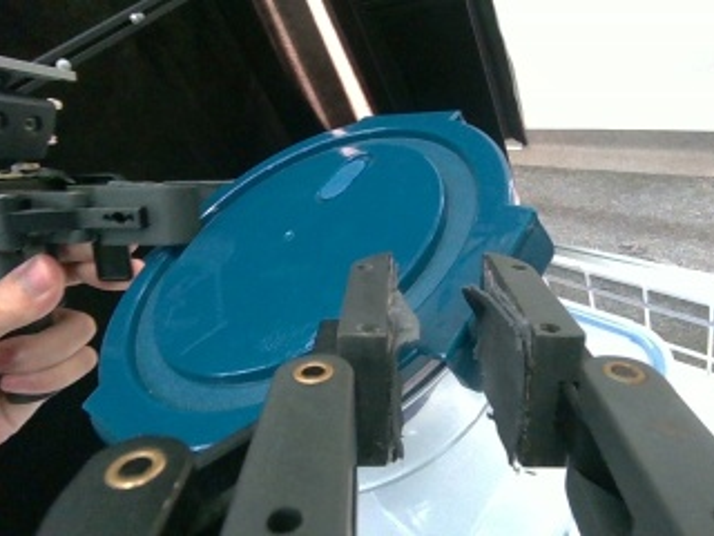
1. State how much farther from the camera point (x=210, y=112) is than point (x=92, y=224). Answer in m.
1.04 meters
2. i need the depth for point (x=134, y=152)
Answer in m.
1.14 meters
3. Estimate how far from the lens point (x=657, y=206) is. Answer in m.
1.44 meters
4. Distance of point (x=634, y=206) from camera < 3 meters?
yes
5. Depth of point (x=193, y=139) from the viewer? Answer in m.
1.23 meters
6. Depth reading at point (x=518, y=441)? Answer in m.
0.08 meters
